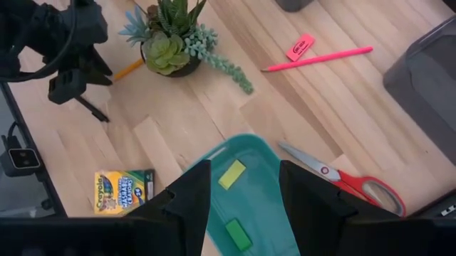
Operator: If I want a cropped picture showing the yellow eraser at (231, 174) without the red-pink eraser at (300, 47), should I cut from the left or right side?
Robot: Right
Operator: Is pulling the yellow eraser at (231, 174) to the left in the photo a way to move it away from the red-pink eraser at (300, 47)?
Robot: Yes
Operator: With a gradient filter shading the lower part of the frame, which of the green eraser at (235, 233) or the yellow eraser at (231, 174) receives heavier shading?
Robot: The green eraser
